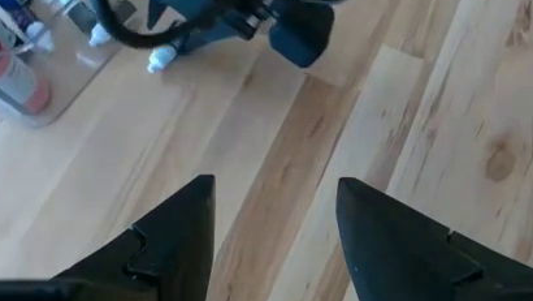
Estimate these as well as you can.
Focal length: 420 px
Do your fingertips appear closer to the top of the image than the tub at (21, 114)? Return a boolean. False.
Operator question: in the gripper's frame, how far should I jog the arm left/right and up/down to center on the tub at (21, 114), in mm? The in-plane displacement from the gripper axis to the tub at (21, 114) amounts to 189 millimetres to the left and 51 millimetres down.
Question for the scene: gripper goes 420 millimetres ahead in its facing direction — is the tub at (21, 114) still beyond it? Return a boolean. False
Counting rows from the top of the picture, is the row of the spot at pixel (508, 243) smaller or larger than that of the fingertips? The row number is larger for the spot at pixel (508, 243).
